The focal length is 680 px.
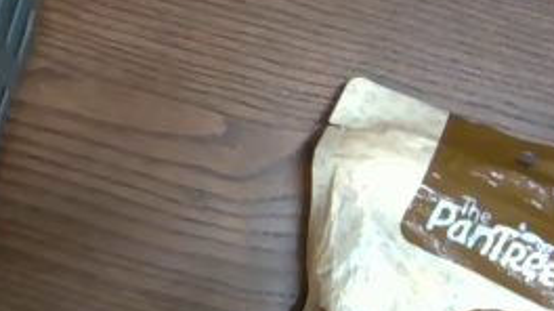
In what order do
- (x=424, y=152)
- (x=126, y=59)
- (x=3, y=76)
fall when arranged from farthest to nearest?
1. (x=126, y=59)
2. (x=424, y=152)
3. (x=3, y=76)

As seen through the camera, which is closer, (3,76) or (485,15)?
(3,76)

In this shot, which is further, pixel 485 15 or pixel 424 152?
pixel 485 15

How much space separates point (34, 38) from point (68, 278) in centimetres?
10.9

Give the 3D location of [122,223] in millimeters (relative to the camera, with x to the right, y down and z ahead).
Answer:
(-68, 30, 294)

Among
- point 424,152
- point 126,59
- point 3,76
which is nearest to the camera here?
point 3,76

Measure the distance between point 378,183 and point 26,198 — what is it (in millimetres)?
151

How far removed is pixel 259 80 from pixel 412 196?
0.279 ft

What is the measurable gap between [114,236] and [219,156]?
5.8 centimetres

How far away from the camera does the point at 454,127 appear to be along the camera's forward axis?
297 mm

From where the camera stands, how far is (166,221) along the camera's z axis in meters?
0.296

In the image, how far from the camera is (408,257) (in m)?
0.270

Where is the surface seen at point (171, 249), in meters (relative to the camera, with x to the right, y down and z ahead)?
(-0.047, 0.041, 0.295)

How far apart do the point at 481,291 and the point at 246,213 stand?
10.0cm

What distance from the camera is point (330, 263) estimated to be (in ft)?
0.884

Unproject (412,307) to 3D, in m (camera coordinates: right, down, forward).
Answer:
(0.051, 0.059, 0.266)

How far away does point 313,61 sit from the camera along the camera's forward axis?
12.32 inches

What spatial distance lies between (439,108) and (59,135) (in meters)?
0.168

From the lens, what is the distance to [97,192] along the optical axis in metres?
0.295

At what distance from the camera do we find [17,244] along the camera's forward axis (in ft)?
0.946

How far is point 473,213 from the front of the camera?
0.274 metres

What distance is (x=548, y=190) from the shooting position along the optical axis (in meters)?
0.281
